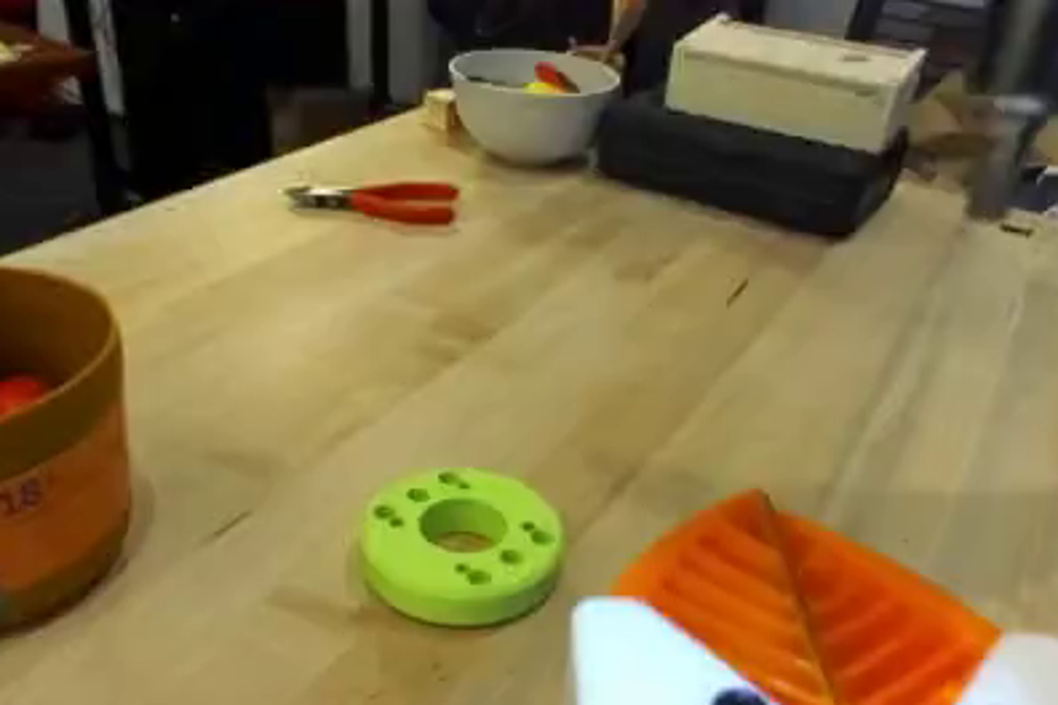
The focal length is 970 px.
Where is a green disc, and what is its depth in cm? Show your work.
Position in the image: (460, 527)
Opposite edges: (362, 546), (562, 546)
Size in pixels = 562 - 362 = 200 px
Real size ≈ 8.4 cm
Depth = focal length * real size / size in pixels = 970 * 8.4 / 200 = 40.7 cm
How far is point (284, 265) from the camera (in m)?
0.671
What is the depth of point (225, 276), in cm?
64.9
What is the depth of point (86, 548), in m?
0.385
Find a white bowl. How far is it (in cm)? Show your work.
Position in the image: (530, 129)
Opposite edges: (457, 101), (599, 113)
Size in pixels = sqrt((599 - 457)^2 + (113 - 101)^2) = 143 px
Real size ≈ 12.2 cm
Depth = focal length * real size / size in pixels = 970 * 12.2 / 143 = 82.8 cm
